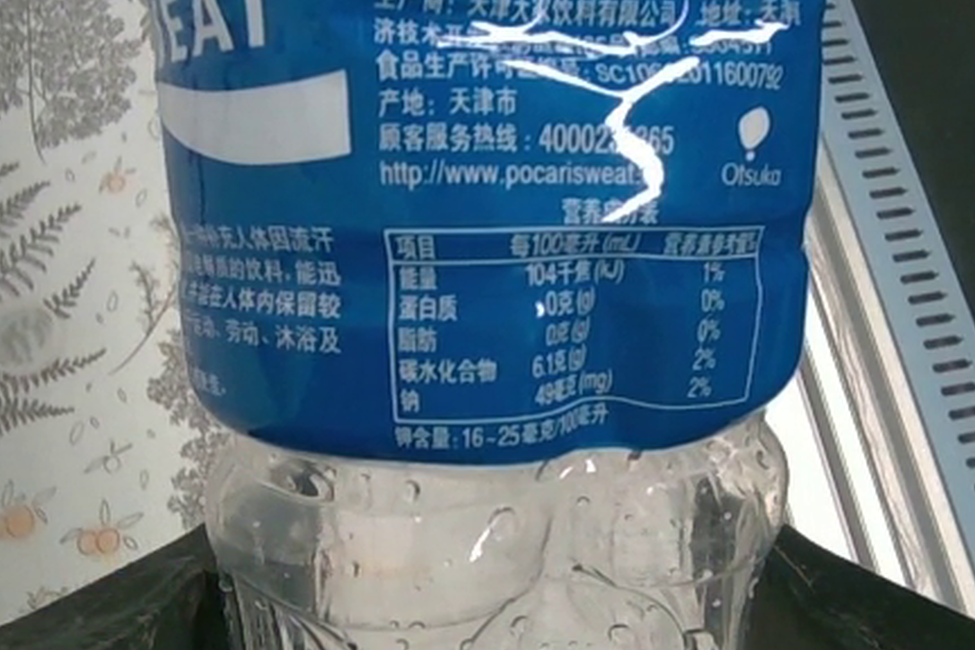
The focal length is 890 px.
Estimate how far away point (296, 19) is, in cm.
6.4
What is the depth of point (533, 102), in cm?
6.3
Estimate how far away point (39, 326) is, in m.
0.380
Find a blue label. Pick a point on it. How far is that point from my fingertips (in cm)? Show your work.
Where the fingertips would meet: at (504, 492), depth ≈ 14.9 cm
Blue label: at (493, 86), depth ≈ 6.3 cm
Ahead = object depth - fingertip depth = 6.3 - 14.9 = -8.6 cm
Right of the fingertips ≈ -0.2 cm
Down from the fingertips ≈ -4.0 cm
Total distance = √(ahead² + right² + down²) = √((-8.6)² + (-0.2)² + (-4.0)²) = 9.5 cm
